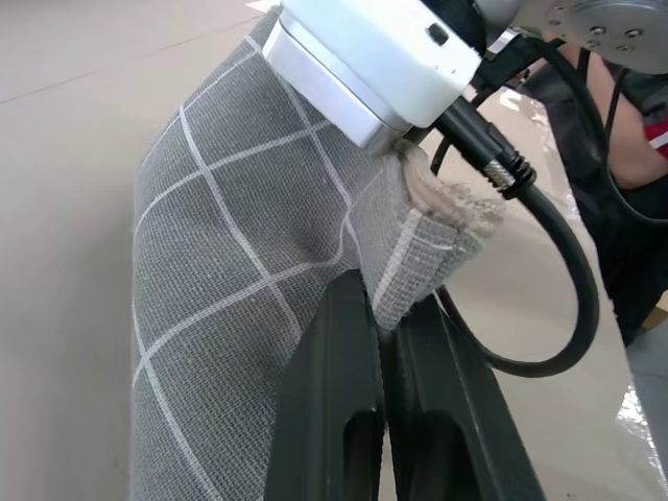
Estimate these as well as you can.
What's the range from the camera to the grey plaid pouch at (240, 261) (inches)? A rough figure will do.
4 in
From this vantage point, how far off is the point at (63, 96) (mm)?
256 mm
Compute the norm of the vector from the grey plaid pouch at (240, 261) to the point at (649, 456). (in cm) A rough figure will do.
20 cm
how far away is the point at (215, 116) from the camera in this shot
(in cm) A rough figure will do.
12 cm
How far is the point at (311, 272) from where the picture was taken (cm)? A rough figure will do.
10 cm
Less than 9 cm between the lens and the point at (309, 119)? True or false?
false
